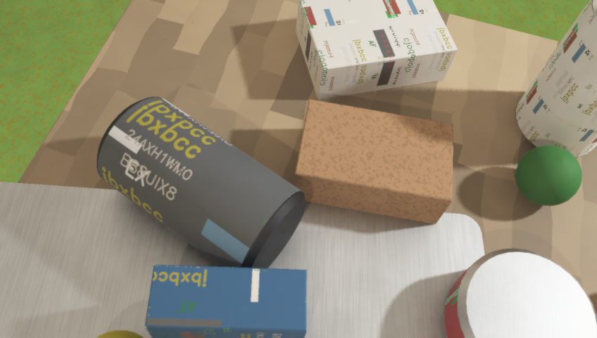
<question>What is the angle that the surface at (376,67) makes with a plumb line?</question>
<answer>0°</answer>
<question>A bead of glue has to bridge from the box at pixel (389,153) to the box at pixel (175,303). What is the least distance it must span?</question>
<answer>69 millimetres</answer>
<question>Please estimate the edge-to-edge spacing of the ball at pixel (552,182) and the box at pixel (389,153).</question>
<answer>51 millimetres</answer>
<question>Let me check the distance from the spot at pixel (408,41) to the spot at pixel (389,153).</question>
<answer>105 millimetres</answer>
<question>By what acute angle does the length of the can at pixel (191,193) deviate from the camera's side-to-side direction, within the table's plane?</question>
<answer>35°</answer>
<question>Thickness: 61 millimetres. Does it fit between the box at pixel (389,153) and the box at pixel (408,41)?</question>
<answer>no</answer>
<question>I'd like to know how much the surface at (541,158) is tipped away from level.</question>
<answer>36°</answer>
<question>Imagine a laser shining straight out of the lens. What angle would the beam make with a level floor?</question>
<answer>60°</answer>
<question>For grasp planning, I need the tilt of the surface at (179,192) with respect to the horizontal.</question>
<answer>38°</answer>
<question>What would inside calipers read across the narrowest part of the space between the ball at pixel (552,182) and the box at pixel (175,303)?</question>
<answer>173 millimetres</answer>
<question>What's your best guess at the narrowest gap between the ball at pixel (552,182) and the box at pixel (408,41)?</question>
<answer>92 millimetres</answer>
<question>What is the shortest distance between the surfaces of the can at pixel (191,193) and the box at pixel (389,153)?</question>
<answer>9 millimetres</answer>
